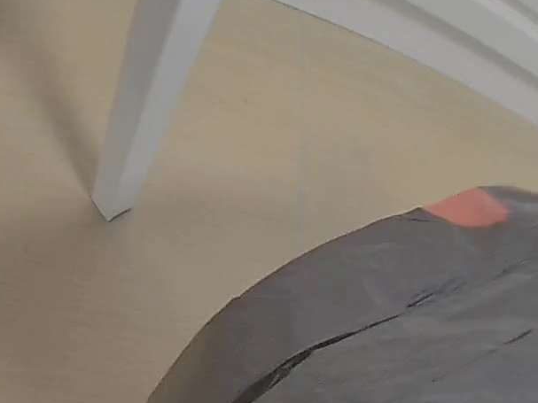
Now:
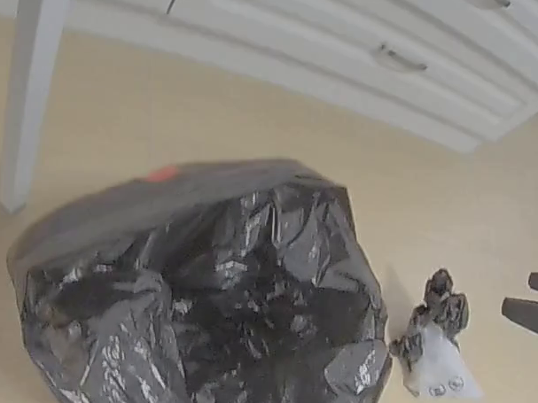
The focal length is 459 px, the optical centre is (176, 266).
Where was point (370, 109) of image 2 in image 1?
out of view
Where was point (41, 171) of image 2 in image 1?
[156, 160]
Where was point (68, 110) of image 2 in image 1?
[198, 78]
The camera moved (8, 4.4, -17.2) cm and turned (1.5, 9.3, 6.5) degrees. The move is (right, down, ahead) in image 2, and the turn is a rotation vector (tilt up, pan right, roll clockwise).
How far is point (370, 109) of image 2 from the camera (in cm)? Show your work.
Same point in image 1: out of view, so can't triangulate
Depth ≈ 84.6 cm
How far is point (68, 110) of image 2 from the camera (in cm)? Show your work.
Same point in image 1: (198, 78)
Lens distortion: too large to triangulate
Depth ≈ 61.0 cm
